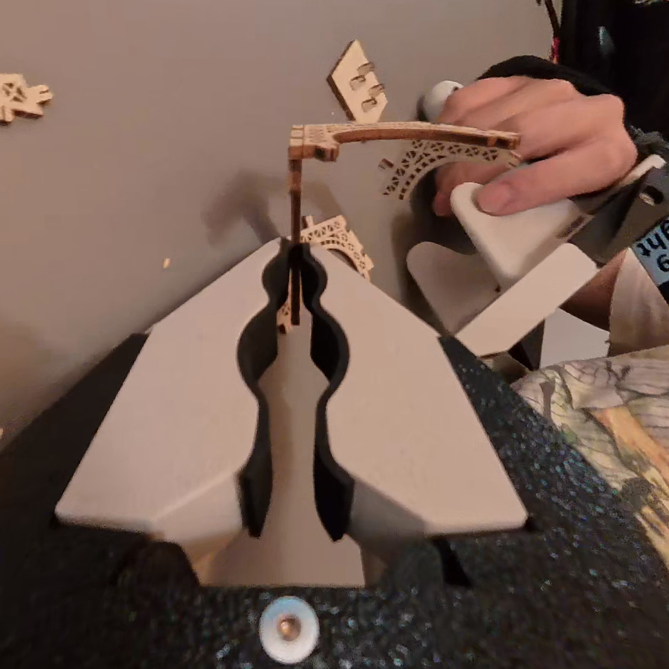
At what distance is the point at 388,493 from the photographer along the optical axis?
70mm

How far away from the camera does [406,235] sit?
23.8 cm

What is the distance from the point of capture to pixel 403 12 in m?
0.25

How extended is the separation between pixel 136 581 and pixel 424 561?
35 mm

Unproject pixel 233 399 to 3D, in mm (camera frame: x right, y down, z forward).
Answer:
(-17, 11, 82)

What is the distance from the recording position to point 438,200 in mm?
235

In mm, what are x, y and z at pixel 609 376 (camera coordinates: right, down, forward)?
(194, 27, 370)

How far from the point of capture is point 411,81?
0.821 feet

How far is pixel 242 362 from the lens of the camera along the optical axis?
9.2 centimetres

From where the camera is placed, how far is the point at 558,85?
221mm

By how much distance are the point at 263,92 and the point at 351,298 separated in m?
0.10

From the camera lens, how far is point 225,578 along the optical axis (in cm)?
14.0

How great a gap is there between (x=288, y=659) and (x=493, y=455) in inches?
1.63

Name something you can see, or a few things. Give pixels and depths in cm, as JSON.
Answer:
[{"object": "small slotted square", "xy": [358, 82], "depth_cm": 19.7}, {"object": "latticed arch", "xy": [434, 160], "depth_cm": 14.5}, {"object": "small wooden assembly", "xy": [402, 133], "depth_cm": 12.9}]
